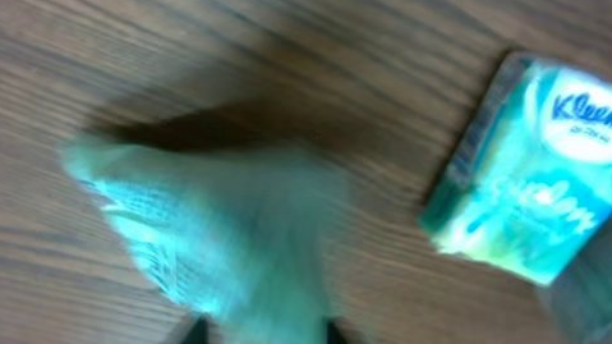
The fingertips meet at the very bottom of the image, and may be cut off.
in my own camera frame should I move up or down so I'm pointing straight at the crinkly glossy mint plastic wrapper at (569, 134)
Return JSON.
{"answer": "up"}
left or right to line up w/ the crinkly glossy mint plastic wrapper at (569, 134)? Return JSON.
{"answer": "right"}
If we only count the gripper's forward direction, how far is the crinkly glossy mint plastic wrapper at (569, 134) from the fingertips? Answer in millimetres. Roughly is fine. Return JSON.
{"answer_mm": 53}
